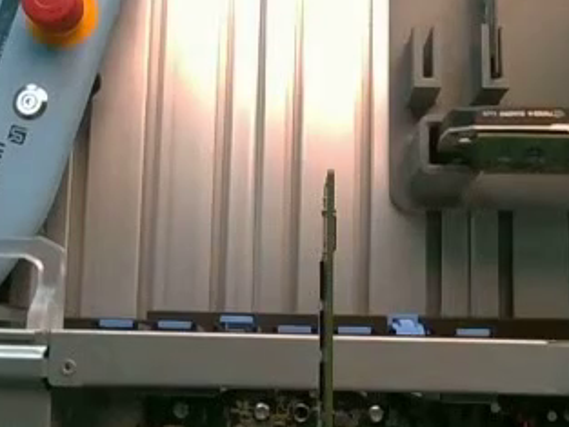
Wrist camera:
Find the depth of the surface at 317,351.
Somewhere near 21.8 cm.

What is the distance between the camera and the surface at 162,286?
It's about 39.1 cm away.

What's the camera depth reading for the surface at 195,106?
The depth is 41.2 cm.

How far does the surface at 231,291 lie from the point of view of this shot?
38.9 cm.

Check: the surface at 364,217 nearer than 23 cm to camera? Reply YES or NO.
NO

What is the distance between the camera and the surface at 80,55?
I'd estimate 37.8 cm.

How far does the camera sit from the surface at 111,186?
Roughly 40.3 cm.

